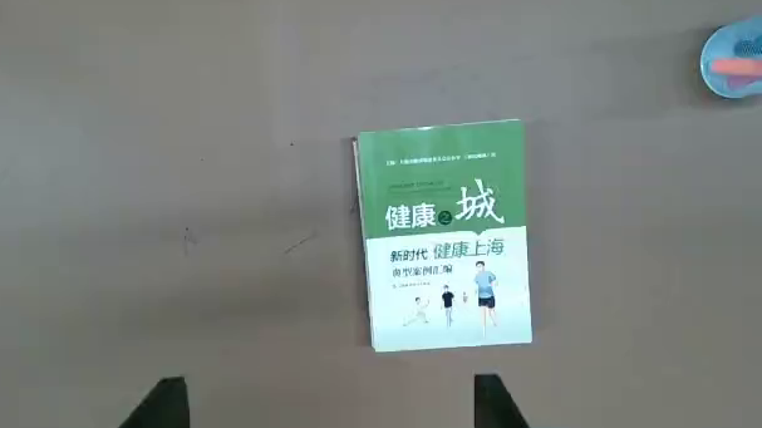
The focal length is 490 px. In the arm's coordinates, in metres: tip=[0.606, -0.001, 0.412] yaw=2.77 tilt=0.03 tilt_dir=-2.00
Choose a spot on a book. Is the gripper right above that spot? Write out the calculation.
Book: pixel (440, 187)
Spot straight below the gripper: (355, 225)
Offset right in the picture ≈ 0.090 m
Offset up in the picture ≈ 0.044 m
Picture right, in the arm's axes = (cos(yaw), sin(yaw)) = (cos(2.77), sin(2.77)) = (-0.932, 0.363)
Picture up, in the arm's axes = (-sin(yaw), cos(yaw)) = (-0.363, -0.932)
Move = offset right × picture right + offset up × picture up = 0.090 × (-0.932, 0.363) + 0.044 × (-0.363, -0.932) = (-0.100, -0.008) m
Goal = tip + move = (0.606, -0.001) + (-0.100, -0.008) = (0.506, -0.009) m
Length of the move = √((-0.100)² + (-0.008)²) = 0.100 m
Lined up (within 0.02 m)? 0.100 ≥ 0.02, so no
